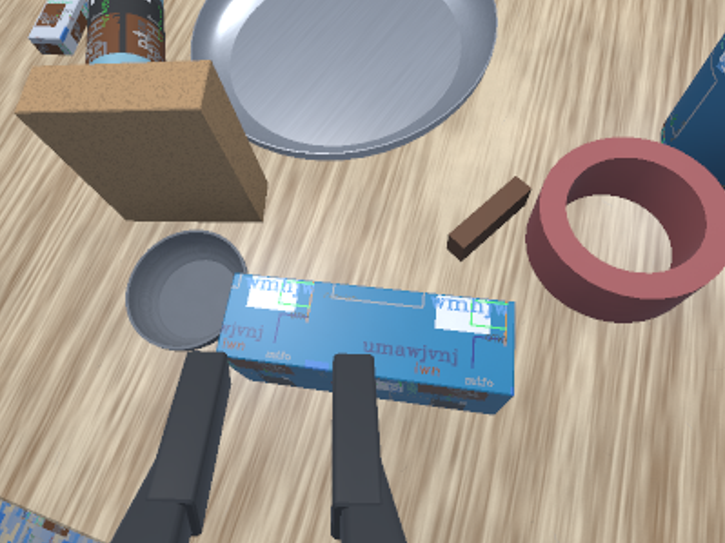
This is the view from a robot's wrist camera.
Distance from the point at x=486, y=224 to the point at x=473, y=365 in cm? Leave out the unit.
11.5
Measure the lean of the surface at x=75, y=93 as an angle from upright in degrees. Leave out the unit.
90
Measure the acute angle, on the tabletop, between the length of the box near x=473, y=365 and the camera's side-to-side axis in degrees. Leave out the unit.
8
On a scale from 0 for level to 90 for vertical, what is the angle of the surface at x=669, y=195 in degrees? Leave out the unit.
90
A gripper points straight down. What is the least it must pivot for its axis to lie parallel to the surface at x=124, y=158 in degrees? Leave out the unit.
0
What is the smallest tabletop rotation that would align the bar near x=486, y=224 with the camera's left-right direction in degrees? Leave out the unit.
41
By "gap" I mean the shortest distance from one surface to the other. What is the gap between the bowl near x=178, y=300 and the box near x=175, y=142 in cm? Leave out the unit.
2.0
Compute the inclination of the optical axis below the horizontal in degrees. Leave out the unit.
69
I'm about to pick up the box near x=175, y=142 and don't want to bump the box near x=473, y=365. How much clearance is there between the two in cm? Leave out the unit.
6.7
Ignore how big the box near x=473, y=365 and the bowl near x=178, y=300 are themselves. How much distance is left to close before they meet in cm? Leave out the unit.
0.6
